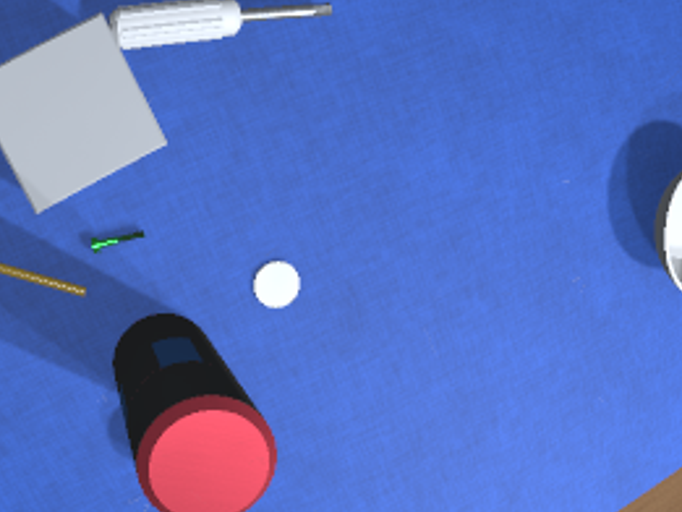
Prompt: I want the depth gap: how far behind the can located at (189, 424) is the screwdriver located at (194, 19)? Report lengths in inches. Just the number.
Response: 3.4

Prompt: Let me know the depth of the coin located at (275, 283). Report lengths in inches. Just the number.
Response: 15.9

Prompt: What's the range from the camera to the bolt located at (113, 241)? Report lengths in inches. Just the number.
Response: 14.4

